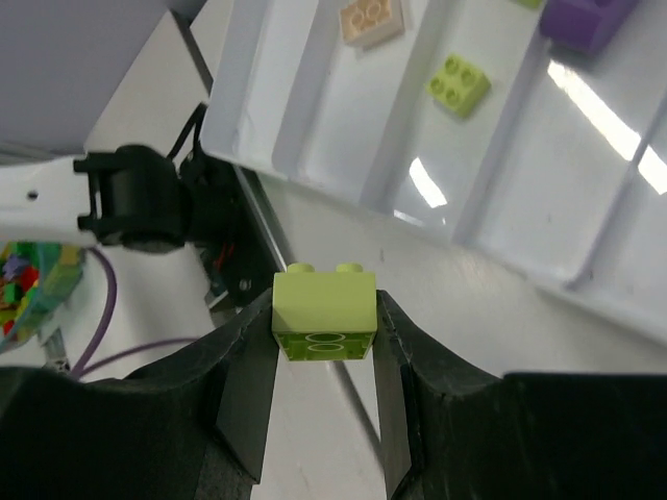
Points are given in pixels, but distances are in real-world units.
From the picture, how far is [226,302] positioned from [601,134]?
1.264 ft

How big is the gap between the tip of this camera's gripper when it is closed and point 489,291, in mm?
187

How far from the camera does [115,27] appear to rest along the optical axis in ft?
1.703

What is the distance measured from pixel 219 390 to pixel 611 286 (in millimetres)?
260

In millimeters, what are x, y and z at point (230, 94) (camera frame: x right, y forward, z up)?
(-117, 432, 163)

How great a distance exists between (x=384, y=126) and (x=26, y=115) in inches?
21.45

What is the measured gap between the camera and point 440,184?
1.036 feet

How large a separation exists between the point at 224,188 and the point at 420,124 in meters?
0.218

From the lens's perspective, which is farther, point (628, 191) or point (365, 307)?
point (628, 191)

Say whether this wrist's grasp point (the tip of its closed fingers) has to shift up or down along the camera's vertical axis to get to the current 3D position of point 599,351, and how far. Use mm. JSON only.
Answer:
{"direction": "down", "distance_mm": 47}

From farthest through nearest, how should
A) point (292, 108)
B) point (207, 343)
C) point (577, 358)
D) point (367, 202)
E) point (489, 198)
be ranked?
point (292, 108)
point (367, 202)
point (489, 198)
point (577, 358)
point (207, 343)

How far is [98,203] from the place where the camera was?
317 millimetres

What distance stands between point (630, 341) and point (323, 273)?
0.221 metres

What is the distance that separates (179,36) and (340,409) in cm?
48.3

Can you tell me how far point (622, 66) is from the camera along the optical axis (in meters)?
0.250

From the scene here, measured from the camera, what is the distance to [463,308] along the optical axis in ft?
1.011

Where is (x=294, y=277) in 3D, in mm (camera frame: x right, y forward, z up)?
(-15, 134, -10)

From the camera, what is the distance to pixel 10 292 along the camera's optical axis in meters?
0.709

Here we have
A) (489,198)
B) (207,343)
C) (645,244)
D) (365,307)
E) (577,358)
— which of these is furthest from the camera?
(489,198)

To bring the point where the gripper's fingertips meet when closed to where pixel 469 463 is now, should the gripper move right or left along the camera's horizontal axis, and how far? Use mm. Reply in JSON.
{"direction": "right", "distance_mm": 19}

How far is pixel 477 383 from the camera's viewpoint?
0.221 ft

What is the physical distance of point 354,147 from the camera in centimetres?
36.2

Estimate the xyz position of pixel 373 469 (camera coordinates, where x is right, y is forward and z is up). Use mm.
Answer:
(27, 345, -188)

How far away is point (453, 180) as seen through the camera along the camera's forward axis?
0.310 m

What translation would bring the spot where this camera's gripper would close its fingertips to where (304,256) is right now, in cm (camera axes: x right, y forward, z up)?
(-3.0, 24.9, 1.0)

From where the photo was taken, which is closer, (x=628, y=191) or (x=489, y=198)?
(x=628, y=191)

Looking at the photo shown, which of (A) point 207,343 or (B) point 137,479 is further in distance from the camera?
(A) point 207,343
